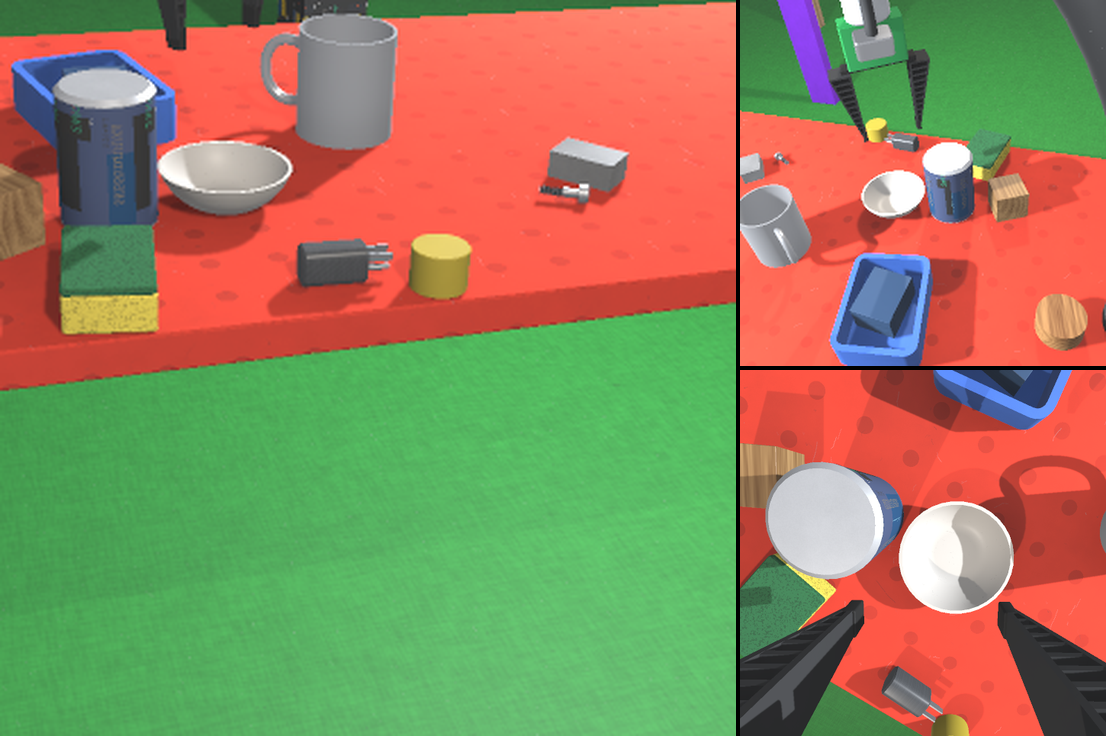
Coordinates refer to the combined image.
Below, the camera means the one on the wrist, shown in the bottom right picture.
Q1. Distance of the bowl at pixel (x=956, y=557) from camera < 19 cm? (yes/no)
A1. no

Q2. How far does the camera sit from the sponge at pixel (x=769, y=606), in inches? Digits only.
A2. 11.1

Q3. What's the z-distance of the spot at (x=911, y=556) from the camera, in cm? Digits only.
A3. 28.2

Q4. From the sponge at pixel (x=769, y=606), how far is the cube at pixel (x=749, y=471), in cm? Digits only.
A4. 12.0

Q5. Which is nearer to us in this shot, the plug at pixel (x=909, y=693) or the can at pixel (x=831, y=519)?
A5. can

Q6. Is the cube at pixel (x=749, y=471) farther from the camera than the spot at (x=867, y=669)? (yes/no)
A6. no

